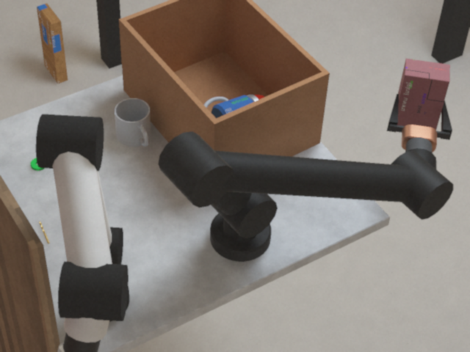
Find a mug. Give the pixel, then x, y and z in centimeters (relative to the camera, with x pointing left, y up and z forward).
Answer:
(133, 122), at (23.0, 12.0, 231.2)

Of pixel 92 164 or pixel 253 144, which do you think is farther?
pixel 253 144

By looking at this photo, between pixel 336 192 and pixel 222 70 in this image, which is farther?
pixel 222 70

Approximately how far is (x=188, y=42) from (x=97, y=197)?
103.2 cm

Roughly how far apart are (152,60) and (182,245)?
1.373 ft

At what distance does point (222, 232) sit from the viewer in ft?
7.09

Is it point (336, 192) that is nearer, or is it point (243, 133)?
point (336, 192)

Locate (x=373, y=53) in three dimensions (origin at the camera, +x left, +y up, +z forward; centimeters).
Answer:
(-52.4, 46.3, 387.4)

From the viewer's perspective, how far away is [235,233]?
2.13 metres

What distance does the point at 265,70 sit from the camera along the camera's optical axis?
245.6 cm

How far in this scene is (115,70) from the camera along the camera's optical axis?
3.76 meters

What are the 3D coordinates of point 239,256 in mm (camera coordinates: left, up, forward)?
(-10, -168, 2135)

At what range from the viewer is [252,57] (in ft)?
8.16

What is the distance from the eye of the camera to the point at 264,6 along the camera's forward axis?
13.266ft

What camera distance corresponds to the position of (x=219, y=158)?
190.1 centimetres

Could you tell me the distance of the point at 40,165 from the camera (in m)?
1.57

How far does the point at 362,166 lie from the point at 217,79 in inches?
24.26

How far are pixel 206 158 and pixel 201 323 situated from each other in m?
1.24
